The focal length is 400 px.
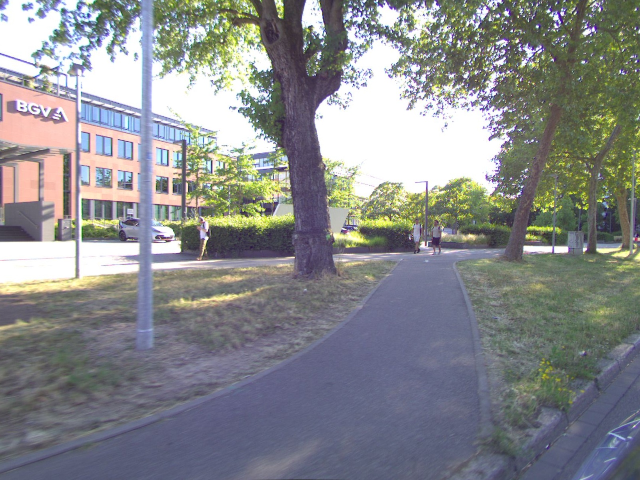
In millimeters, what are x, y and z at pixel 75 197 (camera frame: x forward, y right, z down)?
(44711, -28333, -4705)

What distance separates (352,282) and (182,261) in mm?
6461

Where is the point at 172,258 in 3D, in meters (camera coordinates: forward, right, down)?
(13.49, -5.11, 0.62)

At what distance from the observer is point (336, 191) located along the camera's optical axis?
164ft

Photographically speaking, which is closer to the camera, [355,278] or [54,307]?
[54,307]

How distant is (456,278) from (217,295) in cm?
645

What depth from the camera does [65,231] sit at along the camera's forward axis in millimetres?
24417

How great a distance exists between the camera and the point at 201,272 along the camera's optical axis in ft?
33.5

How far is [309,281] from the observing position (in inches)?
342

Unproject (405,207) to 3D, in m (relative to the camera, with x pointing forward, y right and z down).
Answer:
(51.72, 10.91, -4.06)

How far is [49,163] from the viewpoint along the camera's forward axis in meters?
35.5

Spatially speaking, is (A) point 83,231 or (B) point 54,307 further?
(A) point 83,231

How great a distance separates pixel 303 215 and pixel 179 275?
129 inches

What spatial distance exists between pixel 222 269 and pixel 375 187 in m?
45.0

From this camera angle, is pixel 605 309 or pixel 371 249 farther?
pixel 371 249

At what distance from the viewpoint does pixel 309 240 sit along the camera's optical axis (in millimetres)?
9650

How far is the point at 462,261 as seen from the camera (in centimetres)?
1485

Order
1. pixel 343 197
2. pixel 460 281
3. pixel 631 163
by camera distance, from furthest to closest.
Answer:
pixel 343 197, pixel 631 163, pixel 460 281

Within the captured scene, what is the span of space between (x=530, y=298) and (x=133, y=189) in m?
51.5

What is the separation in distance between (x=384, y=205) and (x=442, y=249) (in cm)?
3106

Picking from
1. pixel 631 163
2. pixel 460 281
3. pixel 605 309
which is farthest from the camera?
pixel 631 163

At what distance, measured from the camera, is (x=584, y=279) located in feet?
38.3

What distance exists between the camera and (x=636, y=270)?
50.5ft
